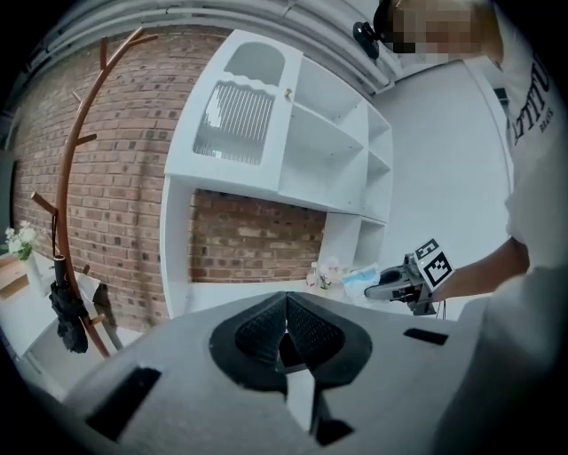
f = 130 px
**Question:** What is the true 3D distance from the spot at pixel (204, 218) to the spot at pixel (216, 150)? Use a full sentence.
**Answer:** A straight line from the spot at pixel (204, 218) to the spot at pixel (216, 150) would be 38.4cm long.

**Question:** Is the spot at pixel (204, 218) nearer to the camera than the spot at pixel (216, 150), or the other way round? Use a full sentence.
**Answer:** Weighing the spot at pixel (216, 150) against the spot at pixel (204, 218) for camera distance, the nearer is the spot at pixel (216, 150).

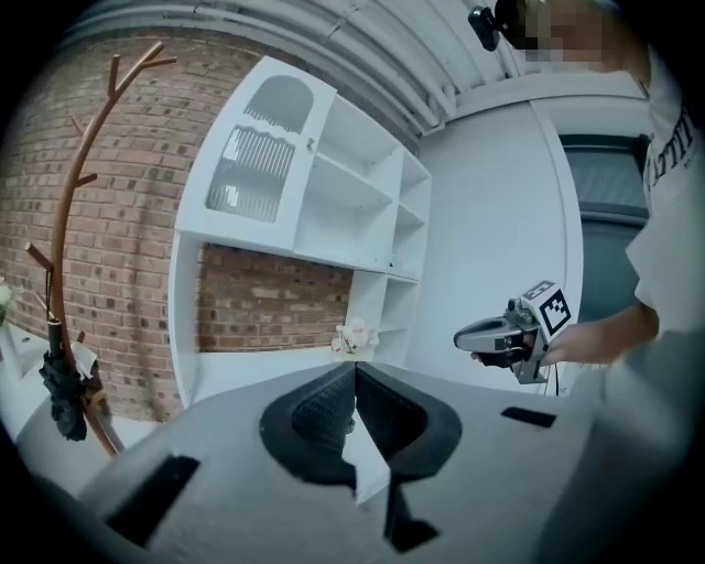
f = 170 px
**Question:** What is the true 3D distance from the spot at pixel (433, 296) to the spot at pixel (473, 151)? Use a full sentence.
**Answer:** A straight line from the spot at pixel (433, 296) to the spot at pixel (473, 151) would be 120.3cm long.

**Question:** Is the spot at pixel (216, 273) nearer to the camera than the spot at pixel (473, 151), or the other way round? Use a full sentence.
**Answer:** Weighing the spot at pixel (473, 151) against the spot at pixel (216, 273) for camera distance, the nearer is the spot at pixel (216, 273).

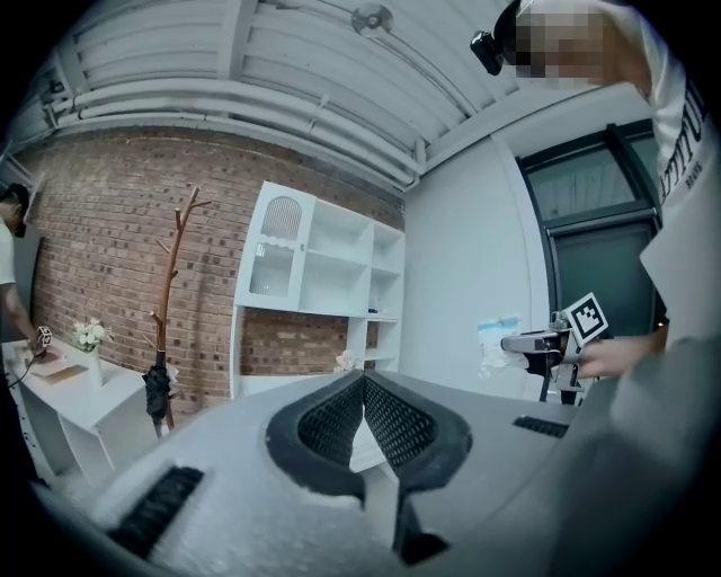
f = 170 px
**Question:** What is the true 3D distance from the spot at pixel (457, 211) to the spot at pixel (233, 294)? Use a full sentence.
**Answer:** A straight line from the spot at pixel (457, 211) to the spot at pixel (233, 294) would be 176.9cm long.

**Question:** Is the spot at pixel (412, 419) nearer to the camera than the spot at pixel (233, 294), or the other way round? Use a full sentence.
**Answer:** Weighing the spot at pixel (233, 294) against the spot at pixel (412, 419) for camera distance, the nearer is the spot at pixel (412, 419).

